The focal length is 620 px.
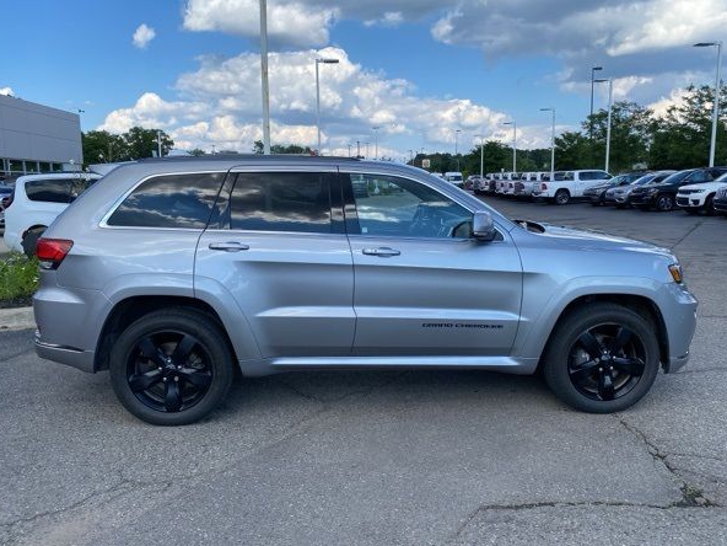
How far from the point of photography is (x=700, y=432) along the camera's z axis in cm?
414

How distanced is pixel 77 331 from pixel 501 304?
2.83 m

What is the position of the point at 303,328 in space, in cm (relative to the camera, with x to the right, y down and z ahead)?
(-40, 37, 409)

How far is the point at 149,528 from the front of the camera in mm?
3053

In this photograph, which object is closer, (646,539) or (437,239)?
(646,539)

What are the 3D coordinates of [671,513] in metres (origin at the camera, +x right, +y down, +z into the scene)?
(1.57, 1.23, 3.17)

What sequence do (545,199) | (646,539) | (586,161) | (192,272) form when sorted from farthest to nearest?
1. (586,161)
2. (545,199)
3. (192,272)
4. (646,539)

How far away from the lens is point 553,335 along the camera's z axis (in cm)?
433

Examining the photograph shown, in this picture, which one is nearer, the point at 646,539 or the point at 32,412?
the point at 646,539

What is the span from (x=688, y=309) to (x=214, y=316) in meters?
3.31

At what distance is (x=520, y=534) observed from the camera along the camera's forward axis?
2.98m

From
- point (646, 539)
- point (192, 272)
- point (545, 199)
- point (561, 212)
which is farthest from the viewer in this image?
point (545, 199)

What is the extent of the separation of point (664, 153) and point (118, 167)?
50.4 meters

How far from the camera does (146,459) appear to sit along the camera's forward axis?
149 inches

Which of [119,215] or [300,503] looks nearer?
[300,503]

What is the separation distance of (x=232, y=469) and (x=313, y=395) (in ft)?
4.12

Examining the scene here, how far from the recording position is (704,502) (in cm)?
327

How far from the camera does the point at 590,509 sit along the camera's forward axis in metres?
3.20

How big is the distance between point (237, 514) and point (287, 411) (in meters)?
1.37

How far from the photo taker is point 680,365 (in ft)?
14.6

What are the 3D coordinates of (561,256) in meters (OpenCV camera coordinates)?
(1.35, -0.11, 4.21)

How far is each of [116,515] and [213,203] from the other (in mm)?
2013

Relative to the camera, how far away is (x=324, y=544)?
291 centimetres
